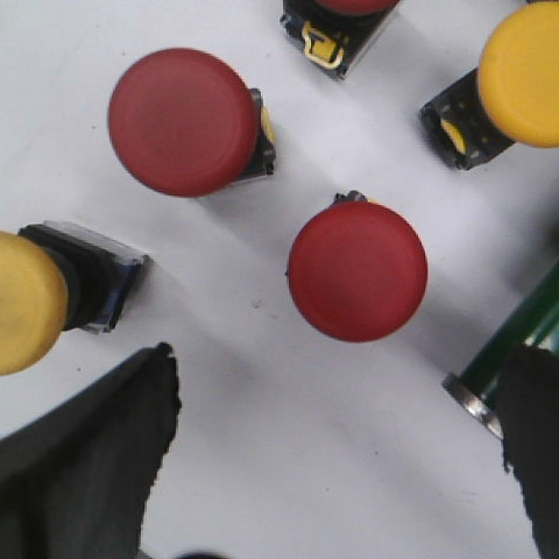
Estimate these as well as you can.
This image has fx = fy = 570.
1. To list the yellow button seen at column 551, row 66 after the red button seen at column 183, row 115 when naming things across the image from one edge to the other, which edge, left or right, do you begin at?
left
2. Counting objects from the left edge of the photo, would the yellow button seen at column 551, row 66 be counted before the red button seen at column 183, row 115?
no
